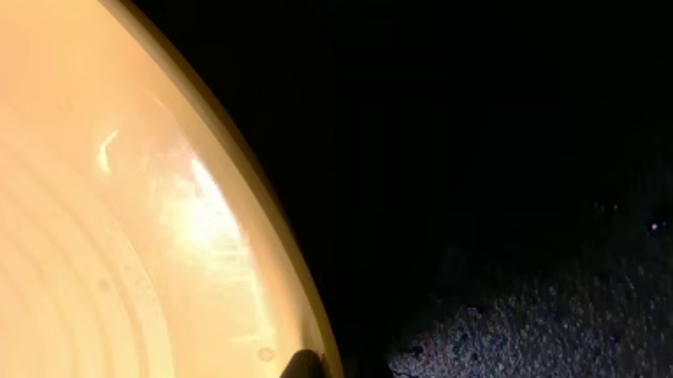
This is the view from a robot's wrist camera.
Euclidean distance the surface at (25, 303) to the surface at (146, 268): 0.027 m
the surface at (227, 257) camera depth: 0.092 m
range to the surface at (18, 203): 0.095 m
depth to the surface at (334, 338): 0.097 m
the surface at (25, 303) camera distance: 0.103 m
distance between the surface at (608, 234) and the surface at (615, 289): 0.010 m
